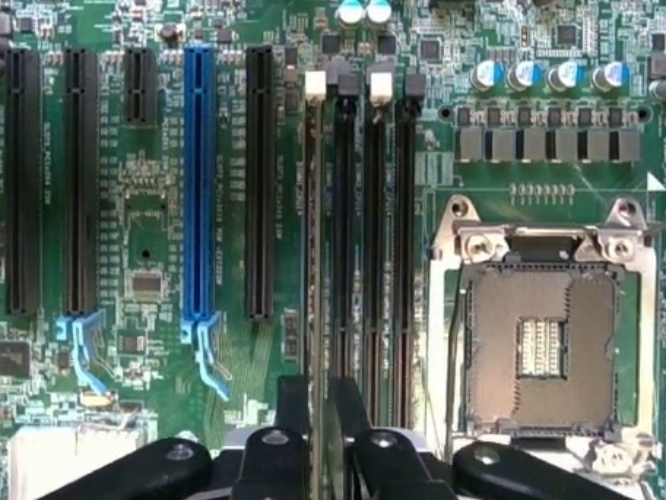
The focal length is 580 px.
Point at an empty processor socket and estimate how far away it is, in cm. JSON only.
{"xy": [544, 347], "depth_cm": 19.5}
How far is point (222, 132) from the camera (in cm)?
19.9
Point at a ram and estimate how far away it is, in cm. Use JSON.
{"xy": [313, 230], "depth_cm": 19.3}
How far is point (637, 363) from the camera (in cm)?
19.4
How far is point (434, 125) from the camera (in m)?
0.20
